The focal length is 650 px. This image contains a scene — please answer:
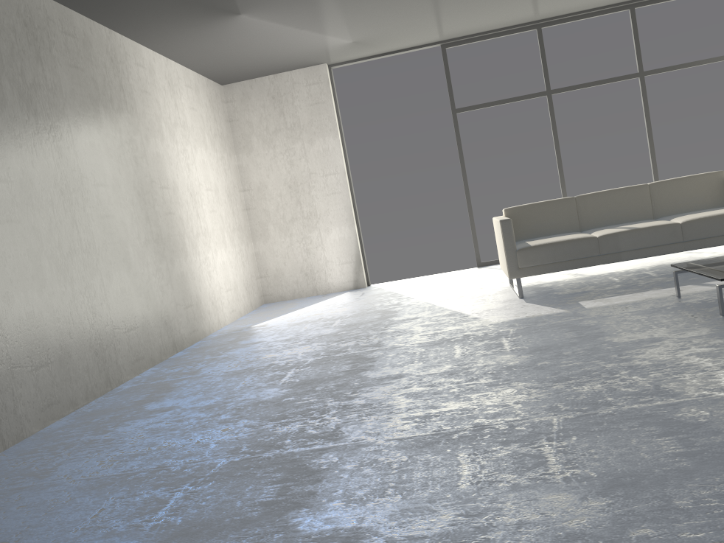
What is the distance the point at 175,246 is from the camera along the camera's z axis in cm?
539

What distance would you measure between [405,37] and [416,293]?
264cm

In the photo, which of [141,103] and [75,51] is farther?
[141,103]

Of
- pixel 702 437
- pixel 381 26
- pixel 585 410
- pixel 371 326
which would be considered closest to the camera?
pixel 702 437

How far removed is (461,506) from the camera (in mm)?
1727

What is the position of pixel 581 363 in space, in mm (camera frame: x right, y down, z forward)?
(954, 401, 2840)

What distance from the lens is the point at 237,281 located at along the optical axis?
6746mm

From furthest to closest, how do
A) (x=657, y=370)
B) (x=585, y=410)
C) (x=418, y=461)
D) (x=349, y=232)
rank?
1. (x=349, y=232)
2. (x=657, y=370)
3. (x=585, y=410)
4. (x=418, y=461)

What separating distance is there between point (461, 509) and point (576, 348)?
162 centimetres

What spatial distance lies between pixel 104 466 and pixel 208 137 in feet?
14.9

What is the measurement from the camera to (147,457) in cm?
263

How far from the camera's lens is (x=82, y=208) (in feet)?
13.6

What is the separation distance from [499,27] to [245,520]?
6.27 metres

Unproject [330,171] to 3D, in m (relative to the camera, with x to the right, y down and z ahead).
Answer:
(-0.35, -1.11, 7.24)

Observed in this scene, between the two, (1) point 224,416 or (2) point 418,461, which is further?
(1) point 224,416

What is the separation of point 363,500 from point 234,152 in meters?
5.98

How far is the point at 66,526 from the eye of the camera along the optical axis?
2075 mm

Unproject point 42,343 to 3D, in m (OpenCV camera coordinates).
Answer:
(-1.72, 0.39, 3.53)

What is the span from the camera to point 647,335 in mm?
3106

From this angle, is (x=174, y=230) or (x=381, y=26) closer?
(x=174, y=230)

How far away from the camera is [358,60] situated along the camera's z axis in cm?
718

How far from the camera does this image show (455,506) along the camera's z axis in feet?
5.69

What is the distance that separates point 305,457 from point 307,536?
60 cm
